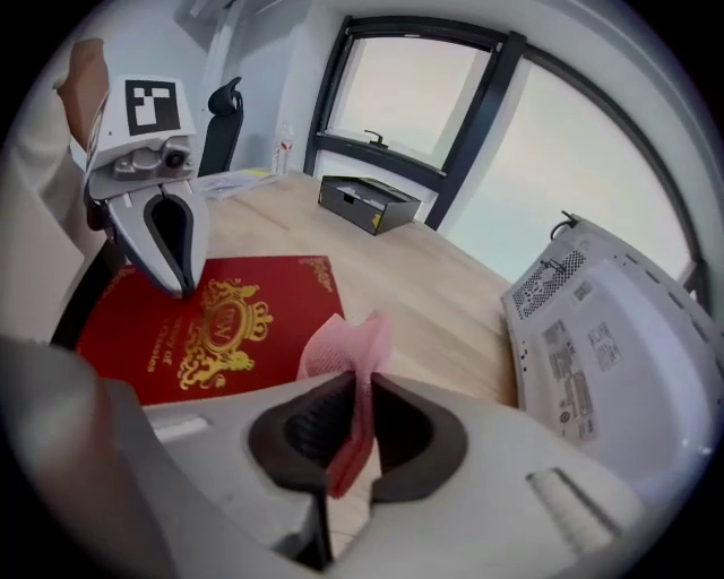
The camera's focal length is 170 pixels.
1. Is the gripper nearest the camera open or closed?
It is mostly closed, pinching something soft between its jaws.
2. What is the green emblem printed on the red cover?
The emblem is gold, not green.
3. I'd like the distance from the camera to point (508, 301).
~29.8 cm
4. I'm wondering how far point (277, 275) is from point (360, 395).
~13.8 cm
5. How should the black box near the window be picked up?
Keep it level and grip its sides.
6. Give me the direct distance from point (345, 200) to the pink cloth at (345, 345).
~37.3 cm
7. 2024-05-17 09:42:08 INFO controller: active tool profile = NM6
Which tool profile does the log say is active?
The log gives the active tool profile as NM6.
